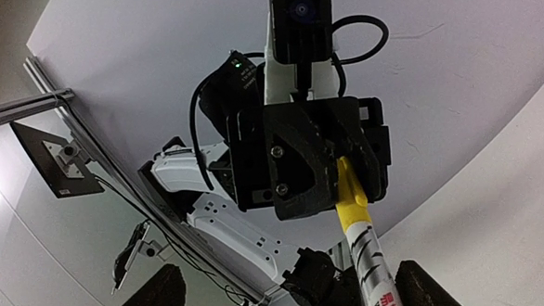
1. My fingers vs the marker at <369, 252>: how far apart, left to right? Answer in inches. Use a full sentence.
The left/right displacement of the marker at <369, 252> relative to the tool tip is 0.8 in right.
